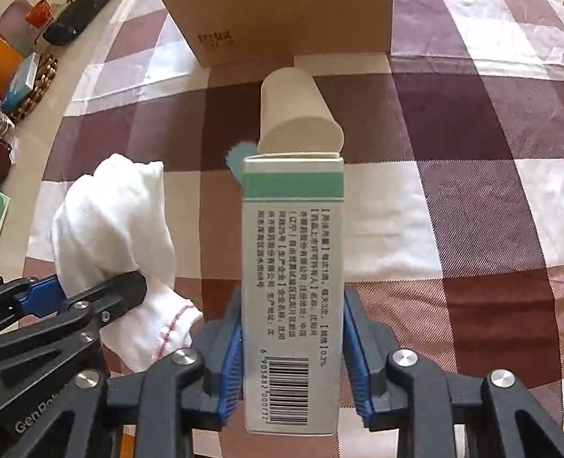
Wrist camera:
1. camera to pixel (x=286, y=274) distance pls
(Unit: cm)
approximately 9.2 cm
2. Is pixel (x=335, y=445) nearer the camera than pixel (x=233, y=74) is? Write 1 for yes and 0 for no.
1
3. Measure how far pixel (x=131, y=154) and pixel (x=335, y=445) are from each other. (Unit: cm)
approximately 35.6 cm
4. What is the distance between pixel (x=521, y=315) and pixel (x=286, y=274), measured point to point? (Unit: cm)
approximately 22.9 cm
